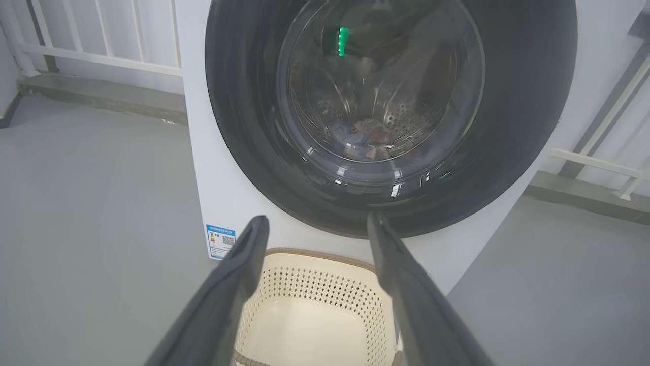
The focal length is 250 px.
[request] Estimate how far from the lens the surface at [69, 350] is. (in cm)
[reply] 39.4 cm
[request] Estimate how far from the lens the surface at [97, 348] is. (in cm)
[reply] 40.8 cm
